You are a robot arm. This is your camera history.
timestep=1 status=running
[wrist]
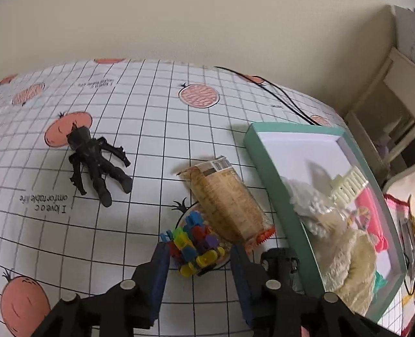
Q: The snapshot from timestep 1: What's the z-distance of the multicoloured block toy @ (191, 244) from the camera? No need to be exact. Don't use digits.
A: fourteen centimetres
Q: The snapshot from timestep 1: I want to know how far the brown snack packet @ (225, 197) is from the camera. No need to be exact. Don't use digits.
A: seventeen centimetres
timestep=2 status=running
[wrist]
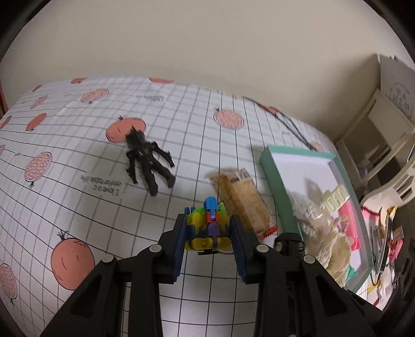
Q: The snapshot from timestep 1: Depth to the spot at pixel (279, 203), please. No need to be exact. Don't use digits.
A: twenty centimetres
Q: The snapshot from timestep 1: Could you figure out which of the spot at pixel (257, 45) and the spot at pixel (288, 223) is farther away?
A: the spot at pixel (257, 45)
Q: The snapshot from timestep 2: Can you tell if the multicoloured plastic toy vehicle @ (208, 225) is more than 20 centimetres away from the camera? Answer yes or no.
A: no
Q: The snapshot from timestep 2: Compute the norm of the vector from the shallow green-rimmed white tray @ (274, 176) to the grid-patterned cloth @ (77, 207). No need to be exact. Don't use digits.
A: twenty-seven centimetres
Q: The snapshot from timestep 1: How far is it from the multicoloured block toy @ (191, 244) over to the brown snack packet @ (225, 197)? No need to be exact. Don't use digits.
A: five centimetres
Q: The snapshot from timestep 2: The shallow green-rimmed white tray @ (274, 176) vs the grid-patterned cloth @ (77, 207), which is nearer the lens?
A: the grid-patterned cloth
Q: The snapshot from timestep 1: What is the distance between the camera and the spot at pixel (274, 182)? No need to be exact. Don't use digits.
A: twenty centimetres
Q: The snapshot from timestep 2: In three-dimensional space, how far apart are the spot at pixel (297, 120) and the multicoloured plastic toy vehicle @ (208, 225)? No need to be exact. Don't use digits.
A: forty-four centimetres
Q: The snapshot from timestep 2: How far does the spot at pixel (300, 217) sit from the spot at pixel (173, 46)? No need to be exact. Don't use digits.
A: forty-five centimetres
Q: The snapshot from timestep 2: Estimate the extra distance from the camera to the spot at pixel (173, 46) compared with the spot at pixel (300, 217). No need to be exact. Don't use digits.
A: fourteen centimetres
